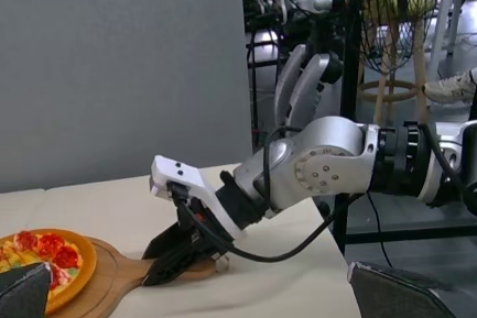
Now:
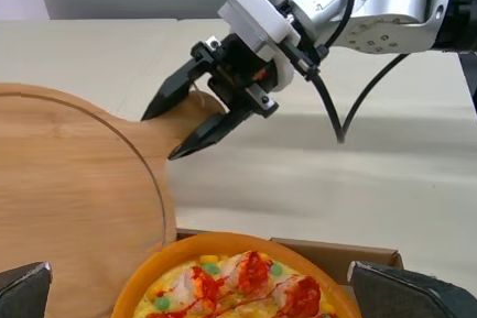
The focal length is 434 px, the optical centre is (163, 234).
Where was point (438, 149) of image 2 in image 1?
[315, 296]
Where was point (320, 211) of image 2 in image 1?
out of view
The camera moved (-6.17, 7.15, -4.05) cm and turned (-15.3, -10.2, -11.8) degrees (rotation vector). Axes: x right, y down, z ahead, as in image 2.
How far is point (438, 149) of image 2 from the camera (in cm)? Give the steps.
Match in image 1: (315, 296)
Lens distortion: too large to triangulate
Estimated depth ≈ 41.4 cm
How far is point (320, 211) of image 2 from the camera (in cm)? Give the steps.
Match in image 1: out of view, so can't triangulate
Estimated depth ≈ 37.6 cm
